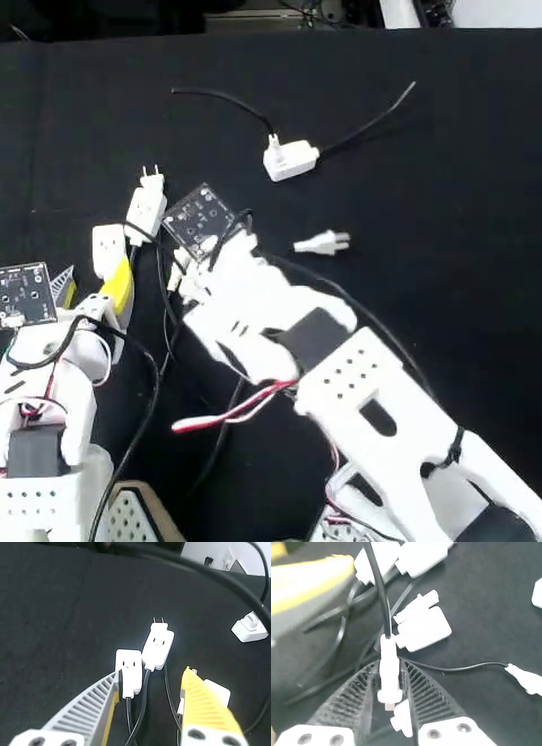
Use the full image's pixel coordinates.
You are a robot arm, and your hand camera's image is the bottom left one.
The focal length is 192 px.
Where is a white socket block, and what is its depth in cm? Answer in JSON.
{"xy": [128, 669], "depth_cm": 20.9}
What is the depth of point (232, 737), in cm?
7.1
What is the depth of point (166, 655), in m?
0.227
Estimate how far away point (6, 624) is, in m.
0.252
